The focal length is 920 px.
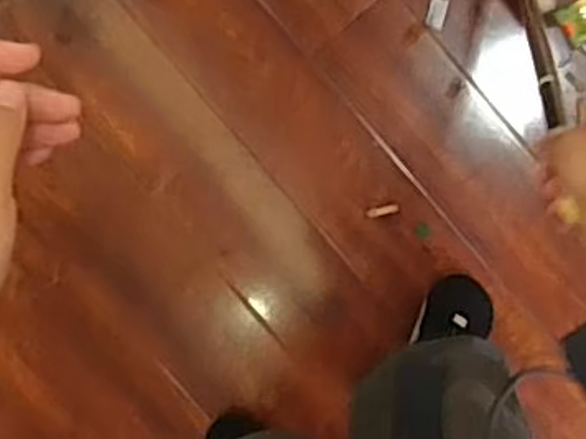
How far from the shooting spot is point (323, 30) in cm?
119.9

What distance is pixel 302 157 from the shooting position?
122.3 cm

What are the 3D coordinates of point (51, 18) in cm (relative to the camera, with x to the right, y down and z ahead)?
(-30.6, -25.7, 123.0)

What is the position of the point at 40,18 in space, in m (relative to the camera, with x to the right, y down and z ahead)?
(-0.321, -0.258, 1.236)

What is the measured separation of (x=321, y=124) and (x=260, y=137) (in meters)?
0.082

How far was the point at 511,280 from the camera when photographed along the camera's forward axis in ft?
3.878

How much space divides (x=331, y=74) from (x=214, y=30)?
0.160 meters

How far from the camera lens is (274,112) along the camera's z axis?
1.219 m

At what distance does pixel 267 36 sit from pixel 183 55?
0.113 meters

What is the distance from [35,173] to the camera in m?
1.226

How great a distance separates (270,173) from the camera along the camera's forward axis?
1.233 metres

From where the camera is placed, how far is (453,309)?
1177mm

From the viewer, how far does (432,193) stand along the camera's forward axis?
1.202 meters

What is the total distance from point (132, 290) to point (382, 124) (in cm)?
39.4

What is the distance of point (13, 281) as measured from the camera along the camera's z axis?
1242 mm

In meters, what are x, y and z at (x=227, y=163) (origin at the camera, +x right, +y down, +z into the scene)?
(-0.084, -0.074, 1.237)

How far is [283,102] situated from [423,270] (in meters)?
0.286

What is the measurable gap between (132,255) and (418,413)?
770 millimetres
